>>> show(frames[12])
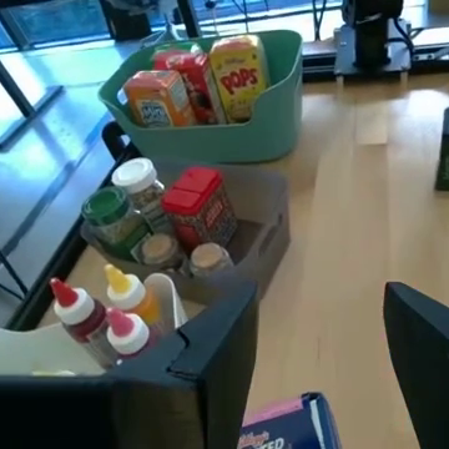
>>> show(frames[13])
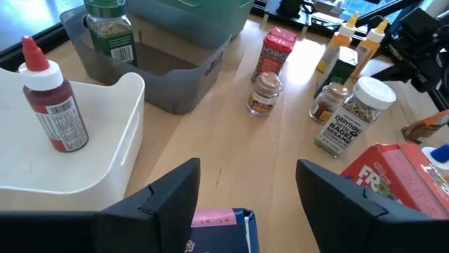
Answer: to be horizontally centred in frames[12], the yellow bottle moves right.
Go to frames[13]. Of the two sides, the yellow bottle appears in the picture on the right.
